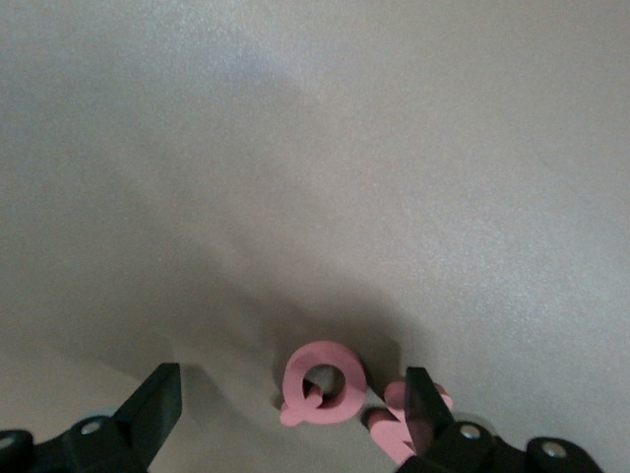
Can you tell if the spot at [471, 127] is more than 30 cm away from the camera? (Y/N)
N
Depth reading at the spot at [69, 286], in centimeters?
Looks like 14.6 cm.
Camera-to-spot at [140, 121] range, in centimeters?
13.7 cm.
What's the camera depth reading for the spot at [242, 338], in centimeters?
I'd say 15.0 cm.
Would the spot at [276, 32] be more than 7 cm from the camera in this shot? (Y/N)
Y
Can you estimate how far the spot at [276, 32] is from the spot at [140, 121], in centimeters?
I'd say 5.8 cm.
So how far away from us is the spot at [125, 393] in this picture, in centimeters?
I'd say 15.4 cm.
